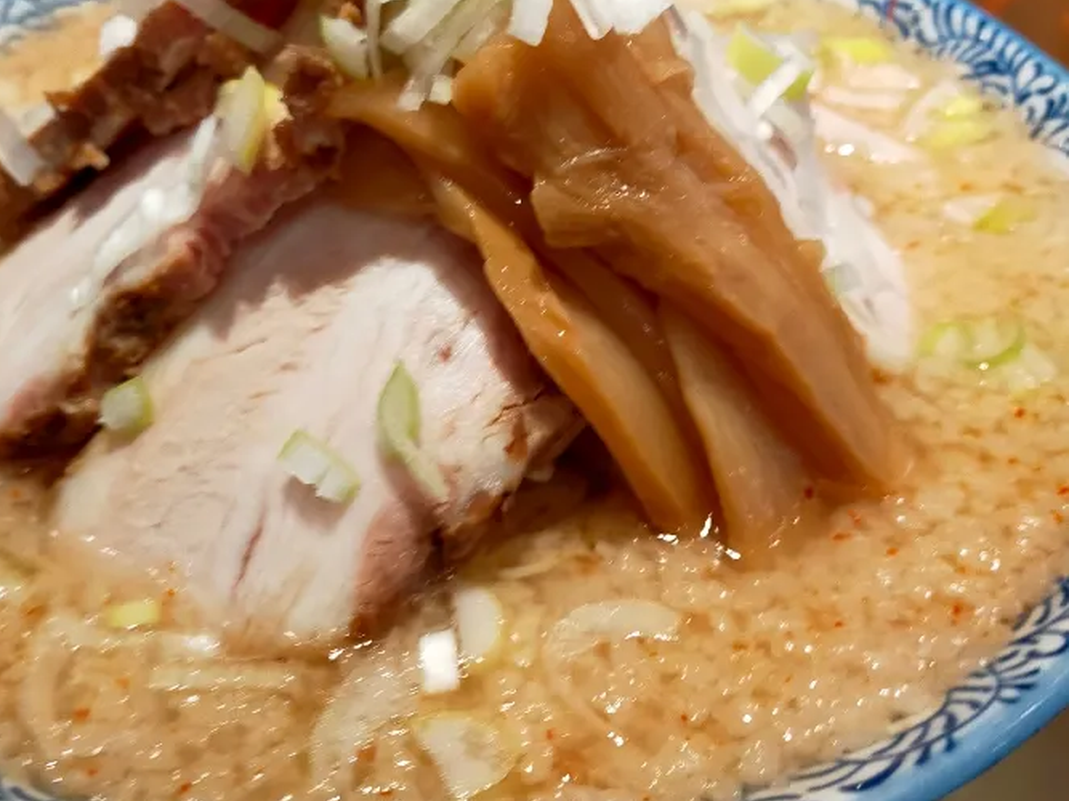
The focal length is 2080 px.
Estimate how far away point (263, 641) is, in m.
0.301
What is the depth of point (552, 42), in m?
0.292
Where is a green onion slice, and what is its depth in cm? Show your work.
Location: (406, 433)
Opposite edges: (390, 375), (436, 503)
Size in pixels = √((436 − 390)² + (503 − 375)²) = 136 px
Real size ≈ 2.0 cm
Distance = focal length × real size / size in pixels = 2080 × 2.0 / 136 = 30.6 cm
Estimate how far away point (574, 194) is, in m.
0.296
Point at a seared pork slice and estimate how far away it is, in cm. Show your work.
Location: (321, 386)
Opposite edges: (140, 569), (488, 293)
Size in pixels = √((488 − 140)² + (569 − 293)²) = 444 px
Real size ≈ 6.6 cm
Distance = focal length × real size / size in pixels = 2080 × 6.6 / 444 = 30.9 cm
